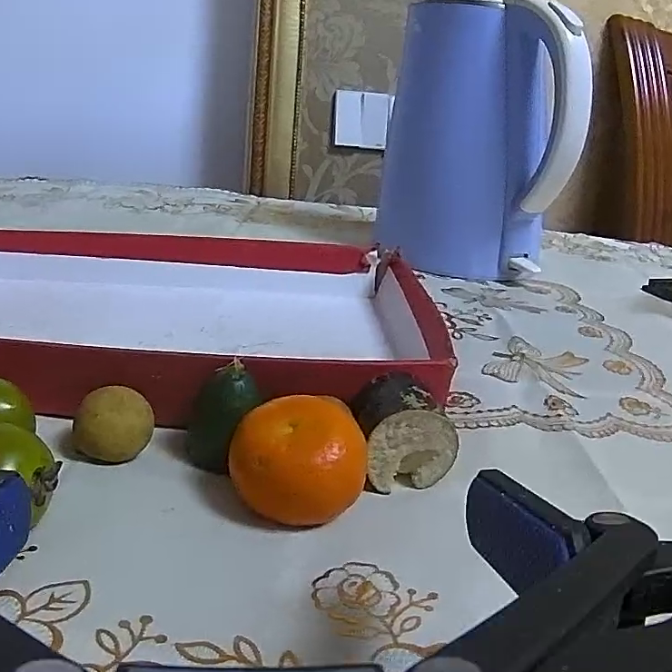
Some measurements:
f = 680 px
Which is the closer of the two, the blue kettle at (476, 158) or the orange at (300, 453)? orange
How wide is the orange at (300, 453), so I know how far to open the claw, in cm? 4.4
